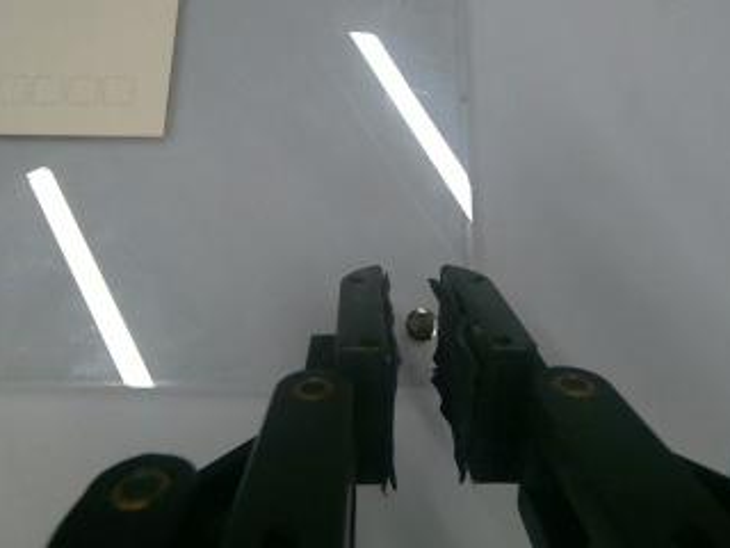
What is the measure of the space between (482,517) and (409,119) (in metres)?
0.111

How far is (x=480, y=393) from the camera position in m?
0.075

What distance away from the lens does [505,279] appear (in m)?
0.138

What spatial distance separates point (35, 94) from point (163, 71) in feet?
0.125

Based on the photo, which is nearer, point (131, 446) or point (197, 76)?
point (131, 446)

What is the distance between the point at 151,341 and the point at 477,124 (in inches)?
4.36

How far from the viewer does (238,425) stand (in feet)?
0.423

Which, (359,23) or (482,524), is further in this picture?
(359,23)

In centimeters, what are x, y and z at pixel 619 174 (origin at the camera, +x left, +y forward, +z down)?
(-7.5, 14.4, -2.9)

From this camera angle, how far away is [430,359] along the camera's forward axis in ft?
0.396

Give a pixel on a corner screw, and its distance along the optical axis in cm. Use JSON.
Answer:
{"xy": [416, 323], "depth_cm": 11.7}

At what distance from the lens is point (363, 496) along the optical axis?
0.126 m

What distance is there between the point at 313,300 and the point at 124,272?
53 mm

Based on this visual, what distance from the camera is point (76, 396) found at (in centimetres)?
13.0

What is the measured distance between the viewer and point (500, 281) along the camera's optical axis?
5.41 inches

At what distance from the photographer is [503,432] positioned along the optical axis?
7.5 cm

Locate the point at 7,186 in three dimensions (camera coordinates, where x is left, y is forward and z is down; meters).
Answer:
(0.102, 0.141, -0.025)
